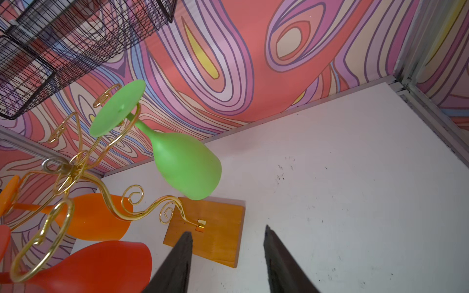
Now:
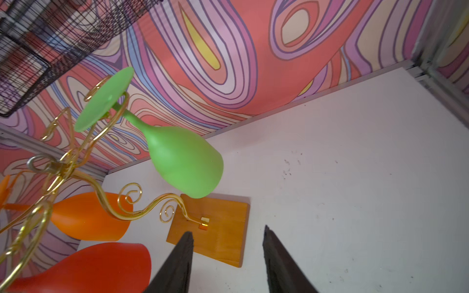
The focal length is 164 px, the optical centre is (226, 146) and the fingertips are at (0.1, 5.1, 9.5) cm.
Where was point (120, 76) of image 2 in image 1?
[132, 87]
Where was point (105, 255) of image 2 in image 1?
[109, 252]
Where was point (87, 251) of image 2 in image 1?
[92, 248]
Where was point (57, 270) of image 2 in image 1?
[65, 266]
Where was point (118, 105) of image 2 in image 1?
[131, 114]
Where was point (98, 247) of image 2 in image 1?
[102, 245]
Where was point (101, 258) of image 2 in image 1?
[106, 255]
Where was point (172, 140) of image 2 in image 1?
[176, 145]
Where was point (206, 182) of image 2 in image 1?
[205, 185]
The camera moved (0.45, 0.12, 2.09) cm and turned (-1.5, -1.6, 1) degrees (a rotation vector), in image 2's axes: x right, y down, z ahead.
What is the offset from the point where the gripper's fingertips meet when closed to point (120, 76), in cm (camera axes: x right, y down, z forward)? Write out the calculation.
In image 1: (132, 87)
Lens distortion: small
Corrected for the turn = (132, 87) rotated by (1.5, 1.6, -1) degrees = (136, 85)
Disparity in x = 136 - 120 = 16 px
Pixels from centre = 136 - 226 = -90 px
Depth = (focal length * move right - pixels from centre * move ahead) / disparity = (164 * 0.45 - (-90) * 2.09) / 16 = (73.8 - (-188.1)) / 16 = 261.9 / 16 = 16.4 cm
Right of the camera ~ -10.6 cm
Down from the camera ~ -6.5 cm
From the fingertips = (right, down, depth) - fingertips = (-10.6, -6.5, 16.4) - (0.1, 5.1, 9.5) = (-10.7, -11.6, 6.9) cm
If I closed now, would that point be between the fingertips? no
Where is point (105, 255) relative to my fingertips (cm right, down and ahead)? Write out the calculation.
In image 1: (109, 252)
Lens distortion: small
Corrected for the turn = (109, 252) rotated by (1.5, 1.6, -1) degrees = (119, 246)
Disparity in x = 119 - 105 = 14 px
Pixels from centre = 119 - 226 = -107 px
Depth = (focal length * move right - pixels from centre * move ahead) / disparity = (164 * 0.45 - (-107) * 2.09) / 14 = (73.8 - (-223.63)) / 14 = 297.43 / 14 = 21.2 cm
Right of the camera ~ -15.7 cm
Down from the camera ~ 13.2 cm
From the fingertips = (right, down, depth) - fingertips = (-15.7, 13.2, 21.2) - (0.1, 5.1, 9.5) = (-15.8, 8.1, 11.7) cm
If I closed now, would that point be between the fingertips? no
